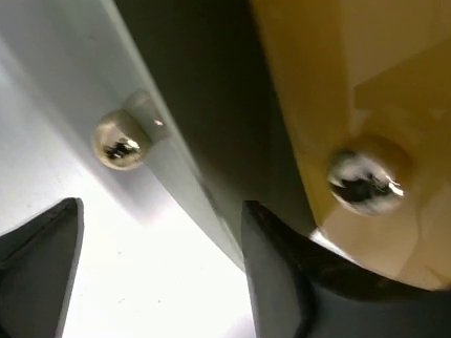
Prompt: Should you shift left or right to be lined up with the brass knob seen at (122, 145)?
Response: Left.

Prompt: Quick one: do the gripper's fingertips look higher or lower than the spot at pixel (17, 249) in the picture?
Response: Higher.

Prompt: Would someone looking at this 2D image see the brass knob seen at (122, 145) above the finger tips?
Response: Yes.

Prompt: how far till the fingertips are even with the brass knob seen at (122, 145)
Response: About 2 centimeters.

